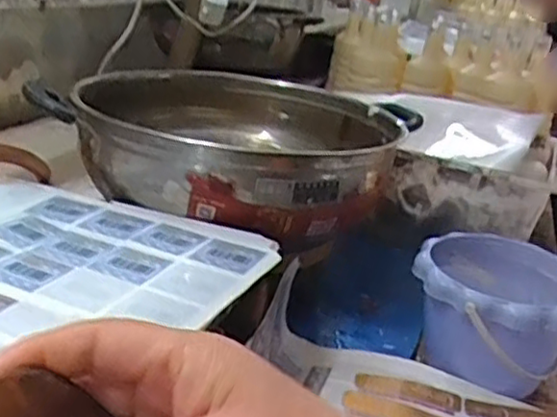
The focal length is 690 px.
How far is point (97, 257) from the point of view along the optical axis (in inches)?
19.83

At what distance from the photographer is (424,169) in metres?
0.858

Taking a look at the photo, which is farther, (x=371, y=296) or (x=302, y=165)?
(x=371, y=296)

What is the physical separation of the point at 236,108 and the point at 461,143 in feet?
1.272

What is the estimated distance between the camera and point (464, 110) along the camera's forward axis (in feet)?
3.862

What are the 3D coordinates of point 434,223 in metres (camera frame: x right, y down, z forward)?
(0.203, 0.019, 0.899)

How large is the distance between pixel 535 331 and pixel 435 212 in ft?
1.113

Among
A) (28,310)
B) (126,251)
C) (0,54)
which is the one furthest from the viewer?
(0,54)

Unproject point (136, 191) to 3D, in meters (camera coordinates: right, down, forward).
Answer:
(-0.122, -0.014, 0.597)

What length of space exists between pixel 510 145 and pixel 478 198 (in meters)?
0.195

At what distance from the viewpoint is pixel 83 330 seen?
0.788 ft

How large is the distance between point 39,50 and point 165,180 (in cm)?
76.3

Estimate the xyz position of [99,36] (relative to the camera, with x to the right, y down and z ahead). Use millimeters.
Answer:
(-342, -328, 1331)

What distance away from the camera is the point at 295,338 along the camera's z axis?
0.635m

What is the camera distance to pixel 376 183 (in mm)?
624

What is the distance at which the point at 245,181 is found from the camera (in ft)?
1.846

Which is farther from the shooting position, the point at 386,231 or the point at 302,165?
the point at 386,231

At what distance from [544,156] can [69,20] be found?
0.838 metres

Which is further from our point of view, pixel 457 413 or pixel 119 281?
pixel 457 413

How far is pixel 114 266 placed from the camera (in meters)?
0.493

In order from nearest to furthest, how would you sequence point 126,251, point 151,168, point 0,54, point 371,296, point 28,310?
1. point 28,310
2. point 126,251
3. point 151,168
4. point 371,296
5. point 0,54

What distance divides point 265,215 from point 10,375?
0.368 metres

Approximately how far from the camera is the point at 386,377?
0.602 metres
